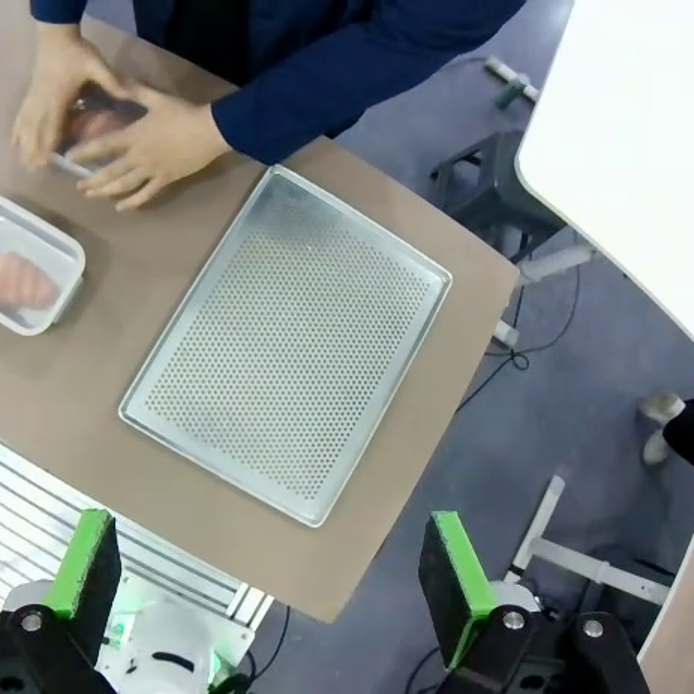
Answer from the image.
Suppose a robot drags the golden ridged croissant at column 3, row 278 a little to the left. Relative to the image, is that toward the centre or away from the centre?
away from the centre
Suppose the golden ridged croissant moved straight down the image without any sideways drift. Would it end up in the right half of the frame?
no
